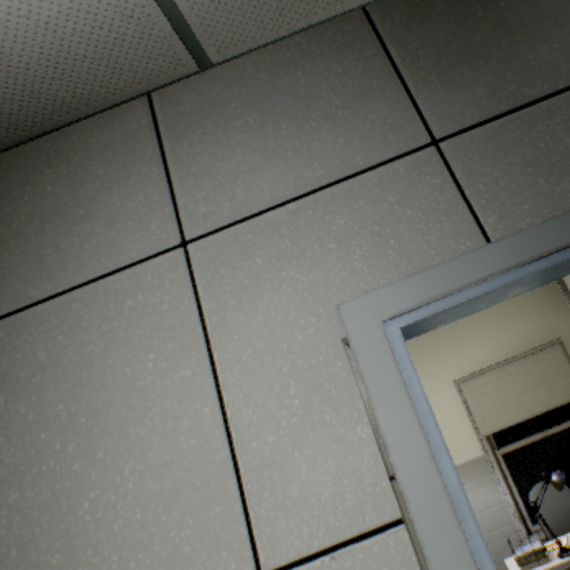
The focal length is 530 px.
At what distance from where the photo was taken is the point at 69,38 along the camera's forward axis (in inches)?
70.1

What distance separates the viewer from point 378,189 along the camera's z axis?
5.55 feet

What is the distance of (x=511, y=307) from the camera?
6.20m

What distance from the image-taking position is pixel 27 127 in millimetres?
2100

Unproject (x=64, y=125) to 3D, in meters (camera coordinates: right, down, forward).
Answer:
(-0.85, -0.64, 2.15)

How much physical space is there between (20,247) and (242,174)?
0.84 meters

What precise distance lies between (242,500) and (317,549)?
0.24 meters

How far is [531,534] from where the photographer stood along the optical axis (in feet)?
18.2

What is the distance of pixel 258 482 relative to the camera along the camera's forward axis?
5.06 ft

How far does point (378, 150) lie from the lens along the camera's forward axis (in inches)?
68.2

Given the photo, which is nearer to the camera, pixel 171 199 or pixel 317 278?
pixel 317 278

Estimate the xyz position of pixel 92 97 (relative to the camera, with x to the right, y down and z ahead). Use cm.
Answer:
(-72, -72, 204)

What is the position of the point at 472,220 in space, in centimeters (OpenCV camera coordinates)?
(59, -20, 157)

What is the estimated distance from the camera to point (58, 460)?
68.5 inches

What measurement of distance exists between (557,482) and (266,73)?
3.65 meters

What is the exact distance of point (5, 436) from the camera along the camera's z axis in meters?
1.82

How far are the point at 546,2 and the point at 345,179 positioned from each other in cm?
101

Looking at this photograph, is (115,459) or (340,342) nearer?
(340,342)

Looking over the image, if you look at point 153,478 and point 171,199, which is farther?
point 171,199

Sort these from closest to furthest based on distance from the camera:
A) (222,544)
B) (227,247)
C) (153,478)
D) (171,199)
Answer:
(222,544) → (153,478) → (227,247) → (171,199)

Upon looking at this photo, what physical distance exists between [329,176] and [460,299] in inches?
24.0

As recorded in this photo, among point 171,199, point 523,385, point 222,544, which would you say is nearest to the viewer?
point 222,544

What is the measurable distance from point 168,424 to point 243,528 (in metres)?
0.36
